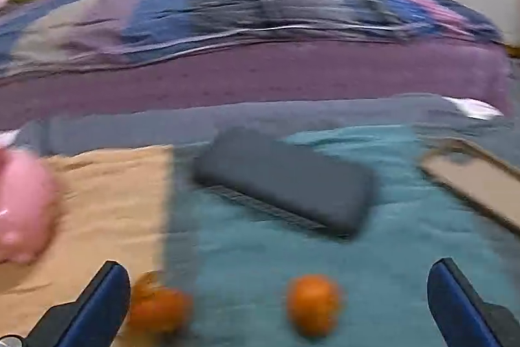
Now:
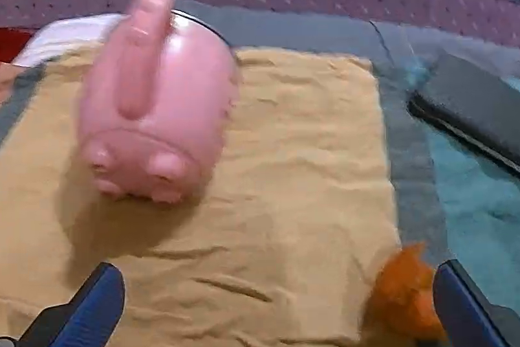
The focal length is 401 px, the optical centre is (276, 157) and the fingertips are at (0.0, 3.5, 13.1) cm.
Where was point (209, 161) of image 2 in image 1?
[44, 235]
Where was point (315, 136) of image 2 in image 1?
[114, 211]
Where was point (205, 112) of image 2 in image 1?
[32, 207]
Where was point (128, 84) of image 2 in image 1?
out of view
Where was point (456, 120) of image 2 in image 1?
[223, 181]
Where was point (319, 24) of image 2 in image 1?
[145, 119]
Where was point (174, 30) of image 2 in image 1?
[8, 160]
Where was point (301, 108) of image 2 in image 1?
[108, 192]
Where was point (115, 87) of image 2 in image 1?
out of view
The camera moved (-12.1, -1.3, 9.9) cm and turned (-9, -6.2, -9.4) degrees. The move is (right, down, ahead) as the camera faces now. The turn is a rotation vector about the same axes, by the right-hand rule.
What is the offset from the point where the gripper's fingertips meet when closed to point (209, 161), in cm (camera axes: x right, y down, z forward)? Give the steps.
Match in image 1: (44, 235)
Lens distortion: too large to triangulate
Depth ≈ 18.2 cm
Right of the camera = (x - centre x) · depth / focal length = (209 - 276) · 18.2 / 401 = -3.0 cm
Down from the camera = (y - centre y) · depth / focal length = (161 - 157) · 18.2 / 401 = 0.2 cm
From the fingertips = (right, down, depth) - fingertips = (-3.0, 0.2, 18.2) - (0.0, 3.5, 13.1) = (-3.0, -3.3, 5.1) cm
Would the fingertips close on that exact spot? no
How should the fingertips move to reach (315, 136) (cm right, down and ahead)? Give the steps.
Match in image 1: (114, 211)
Lens distortion: too large to triangulate
Depth ≈ 22.7 cm
Right of the camera = (x - centre x) · depth / focal length = (315 - 276) · 22.7 / 401 = 2.2 cm
Down from the camera = (y - centre y) · depth / focal length = (136 - 157) · 22.7 / 401 = -1.2 cm
From the fingertips = (right, down, depth) - fingertips = (2.2, -1.2, 22.7) - (0.0, 3.5, 13.1) = (2.2, -4.7, 9.6) cm
Would the fingertips close on that exact spot? no
